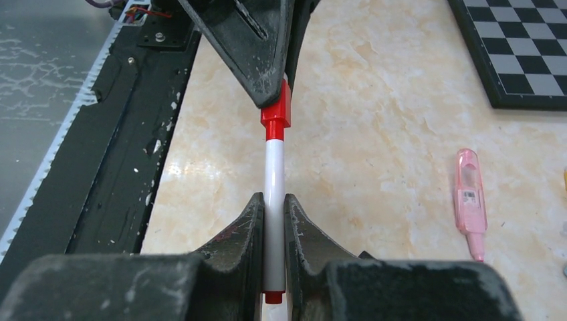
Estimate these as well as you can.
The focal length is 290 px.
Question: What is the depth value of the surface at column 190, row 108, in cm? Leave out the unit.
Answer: 36.1

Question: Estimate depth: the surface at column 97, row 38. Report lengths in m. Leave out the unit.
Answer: 0.415

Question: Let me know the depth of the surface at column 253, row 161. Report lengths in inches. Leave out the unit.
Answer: 12.8

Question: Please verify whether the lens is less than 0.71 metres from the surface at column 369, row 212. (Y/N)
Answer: Y

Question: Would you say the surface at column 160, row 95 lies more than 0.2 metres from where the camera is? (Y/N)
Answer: Y

